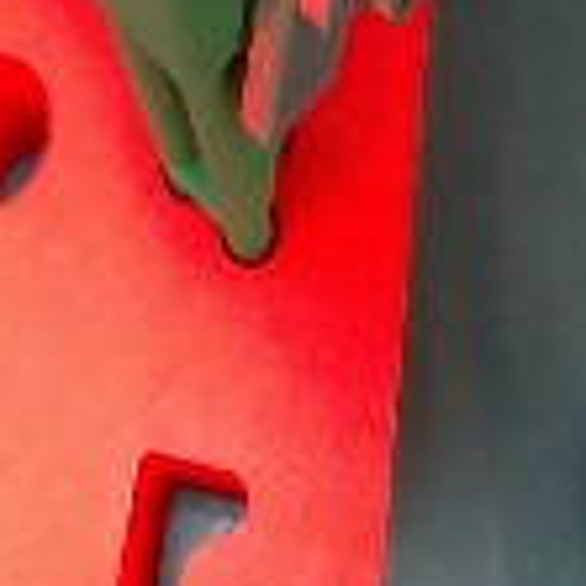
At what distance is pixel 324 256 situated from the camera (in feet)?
0.676

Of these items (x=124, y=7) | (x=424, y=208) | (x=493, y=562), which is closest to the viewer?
(x=124, y=7)

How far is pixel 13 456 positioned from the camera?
7.71 inches

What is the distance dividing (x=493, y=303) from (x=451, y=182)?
3.0 centimetres

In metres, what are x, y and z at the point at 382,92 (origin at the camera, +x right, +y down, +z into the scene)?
(0.022, -0.039, 0.216)

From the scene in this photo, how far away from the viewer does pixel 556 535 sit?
241 mm

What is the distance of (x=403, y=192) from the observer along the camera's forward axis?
0.687 feet

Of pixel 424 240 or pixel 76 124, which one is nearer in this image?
pixel 76 124

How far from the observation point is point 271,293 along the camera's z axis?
0.204 meters

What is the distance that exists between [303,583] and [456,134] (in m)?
0.123

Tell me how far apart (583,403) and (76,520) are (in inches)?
5.54

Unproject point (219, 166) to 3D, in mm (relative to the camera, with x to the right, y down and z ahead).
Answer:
(-14, -18, 153)

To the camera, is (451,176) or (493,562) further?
(451,176)

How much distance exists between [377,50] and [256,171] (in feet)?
0.226

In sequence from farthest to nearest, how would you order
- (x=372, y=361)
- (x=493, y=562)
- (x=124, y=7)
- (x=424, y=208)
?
(x=424, y=208) → (x=493, y=562) → (x=372, y=361) → (x=124, y=7)

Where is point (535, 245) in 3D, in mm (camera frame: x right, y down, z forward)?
(69, -11, 258)

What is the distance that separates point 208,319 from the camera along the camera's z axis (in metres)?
0.203

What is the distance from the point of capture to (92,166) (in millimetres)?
212

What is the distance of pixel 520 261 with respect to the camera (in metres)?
0.257

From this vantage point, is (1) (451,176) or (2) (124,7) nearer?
(2) (124,7)

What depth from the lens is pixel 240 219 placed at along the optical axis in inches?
6.94

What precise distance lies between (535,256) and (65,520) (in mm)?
147

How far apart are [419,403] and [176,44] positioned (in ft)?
0.497
